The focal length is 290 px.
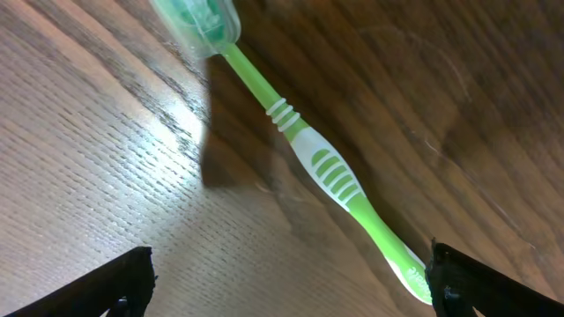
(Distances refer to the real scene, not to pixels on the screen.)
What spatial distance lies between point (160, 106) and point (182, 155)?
2.2 centimetres

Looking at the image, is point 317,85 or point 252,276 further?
point 252,276

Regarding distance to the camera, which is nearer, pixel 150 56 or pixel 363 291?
pixel 150 56

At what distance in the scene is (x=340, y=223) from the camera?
5.23 inches

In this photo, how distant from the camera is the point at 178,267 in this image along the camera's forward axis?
145mm

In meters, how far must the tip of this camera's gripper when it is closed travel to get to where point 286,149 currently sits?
0.04

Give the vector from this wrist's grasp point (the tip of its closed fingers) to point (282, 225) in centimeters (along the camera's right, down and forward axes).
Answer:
(0.0, -0.2, 3.9)

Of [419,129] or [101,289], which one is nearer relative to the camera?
[101,289]

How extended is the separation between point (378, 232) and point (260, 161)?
0.195 ft

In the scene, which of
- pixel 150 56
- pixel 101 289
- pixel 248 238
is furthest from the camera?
pixel 248 238

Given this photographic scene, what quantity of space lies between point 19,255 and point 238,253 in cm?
11.1

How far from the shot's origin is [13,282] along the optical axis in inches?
5.95

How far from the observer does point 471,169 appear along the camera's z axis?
12.1 cm

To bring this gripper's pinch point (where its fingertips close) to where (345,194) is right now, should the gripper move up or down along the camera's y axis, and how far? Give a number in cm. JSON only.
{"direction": "up", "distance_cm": 2.0}

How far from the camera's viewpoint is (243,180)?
124mm

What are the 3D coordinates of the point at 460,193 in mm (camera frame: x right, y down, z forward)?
(78, 15, 126)

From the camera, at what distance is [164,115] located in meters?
0.11

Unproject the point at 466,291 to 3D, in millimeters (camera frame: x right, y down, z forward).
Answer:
(45, 33, 70)

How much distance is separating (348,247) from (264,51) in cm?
9.8

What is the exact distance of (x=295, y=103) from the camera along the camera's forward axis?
4.29 inches

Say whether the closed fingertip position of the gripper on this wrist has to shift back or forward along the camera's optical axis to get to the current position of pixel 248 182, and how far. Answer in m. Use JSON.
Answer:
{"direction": "forward", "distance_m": 0.029}

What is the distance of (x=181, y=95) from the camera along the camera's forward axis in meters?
0.11

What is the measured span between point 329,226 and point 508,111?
0.09 metres

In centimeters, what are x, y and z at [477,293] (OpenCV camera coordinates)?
(4.6, 3.2, 6.7)

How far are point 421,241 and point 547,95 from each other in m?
0.08

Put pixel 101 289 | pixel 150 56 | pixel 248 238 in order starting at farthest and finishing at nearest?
pixel 248 238, pixel 150 56, pixel 101 289

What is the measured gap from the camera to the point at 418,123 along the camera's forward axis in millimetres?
112
